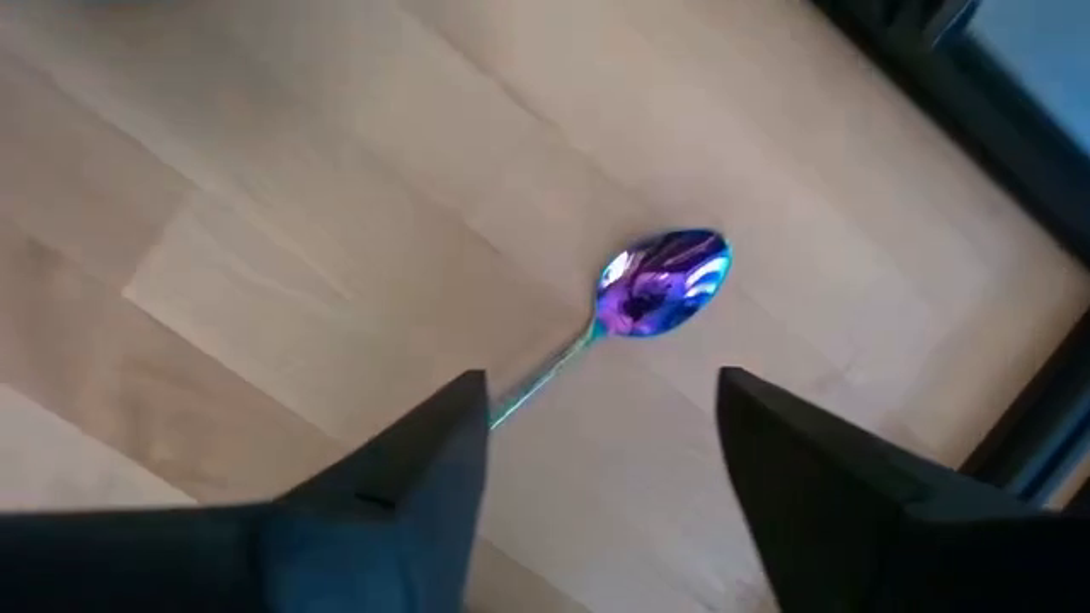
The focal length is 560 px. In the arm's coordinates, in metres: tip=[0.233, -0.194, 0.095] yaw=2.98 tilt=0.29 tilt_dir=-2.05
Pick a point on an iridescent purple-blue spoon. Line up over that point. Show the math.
Iridescent purple-blue spoon: at (663, 281)
Going straight down, the gripper lands at: (544, 331)
Offset right in the image ≈ 0.042 m
Offset up in the image ≈ 0.019 m
Image right, in the arm's axes = (cos(yaw), sin(yaw)) = (cos(2.98), sin(2.98)) = (-0.987, 0.161)
Image up, in the arm's axes = (-sin(yaw), cos(yaw)) = (-0.161, -0.987)
Move = offset right × image right + offset up × image up = 0.042 × (-0.987, 0.161) + 0.019 × (-0.161, -0.987) = (-0.045, -0.012) m
Target = tip + move = (0.233, -0.194) + (-0.045, -0.012) = (0.188, -0.206) m
Distance to move = √((-0.045)² + (-0.012)²) = 0.047 m
Lined up before the move (within 0.02 m)? 0.047 ≥ 0.02, so no
